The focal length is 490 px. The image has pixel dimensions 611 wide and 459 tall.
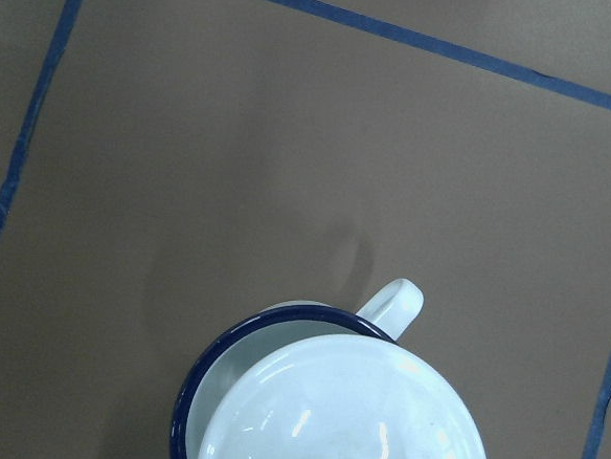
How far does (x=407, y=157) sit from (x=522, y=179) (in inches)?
3.00

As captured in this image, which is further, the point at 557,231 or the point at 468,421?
the point at 557,231

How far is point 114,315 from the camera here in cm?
30.4

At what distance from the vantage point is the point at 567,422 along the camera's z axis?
30.5 centimetres

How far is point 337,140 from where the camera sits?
12.29 inches

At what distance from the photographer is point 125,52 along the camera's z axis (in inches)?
12.34

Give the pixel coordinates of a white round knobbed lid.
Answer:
(341, 412)

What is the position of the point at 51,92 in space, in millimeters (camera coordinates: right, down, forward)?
(-161, -87, 311)

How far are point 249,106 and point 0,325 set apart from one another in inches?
8.13

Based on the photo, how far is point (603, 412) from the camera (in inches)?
12.08

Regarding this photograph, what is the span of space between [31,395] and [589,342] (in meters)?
0.353

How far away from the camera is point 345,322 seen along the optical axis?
21.9 cm

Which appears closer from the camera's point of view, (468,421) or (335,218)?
(468,421)

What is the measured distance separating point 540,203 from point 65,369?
31.8 cm

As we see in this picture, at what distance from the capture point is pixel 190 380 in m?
0.225

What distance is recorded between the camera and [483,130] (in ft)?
1.028

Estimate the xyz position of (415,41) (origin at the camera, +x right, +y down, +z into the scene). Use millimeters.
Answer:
(72, -122, 315)
